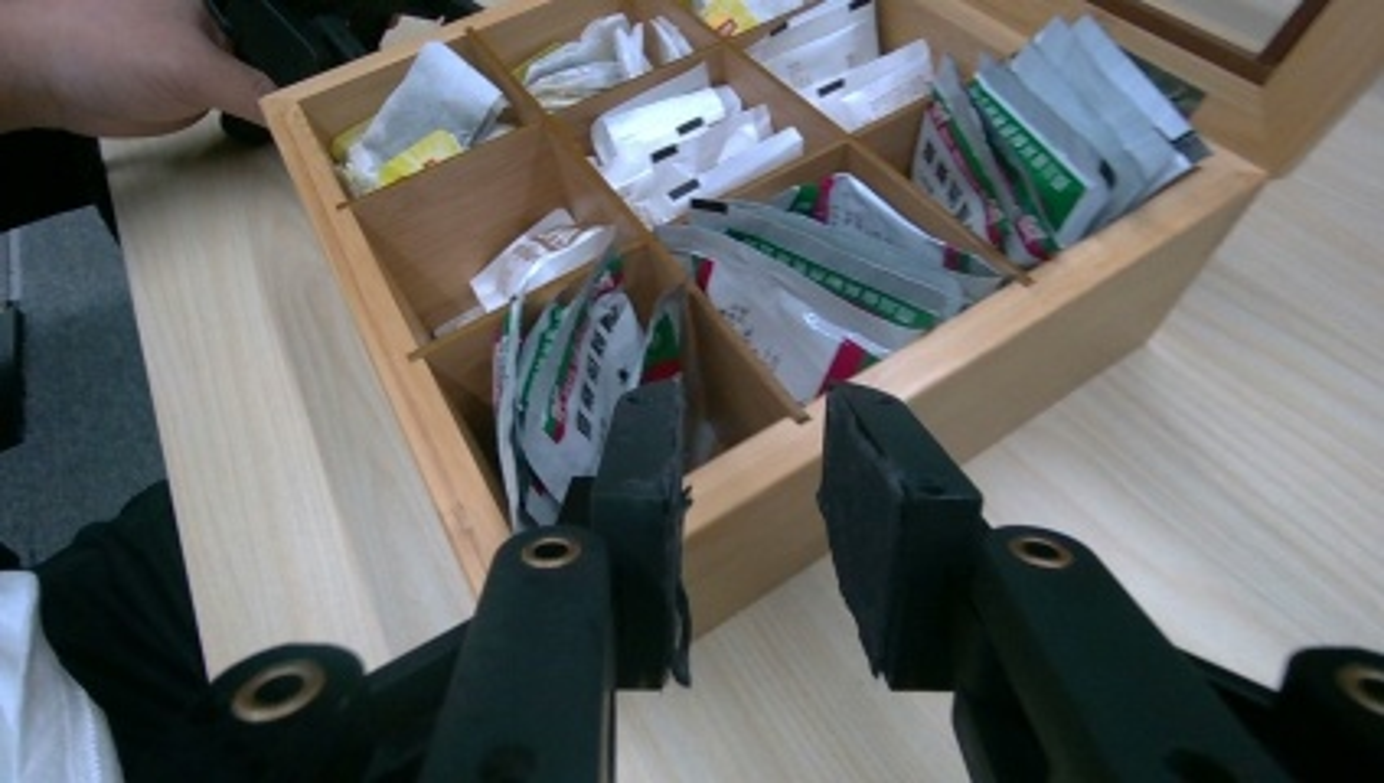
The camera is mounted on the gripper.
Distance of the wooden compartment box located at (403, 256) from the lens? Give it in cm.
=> roughly 23.8 centimeters
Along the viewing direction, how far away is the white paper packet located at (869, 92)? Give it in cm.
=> roughly 24.9 centimeters
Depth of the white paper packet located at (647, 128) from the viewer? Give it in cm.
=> roughly 24.2 centimeters
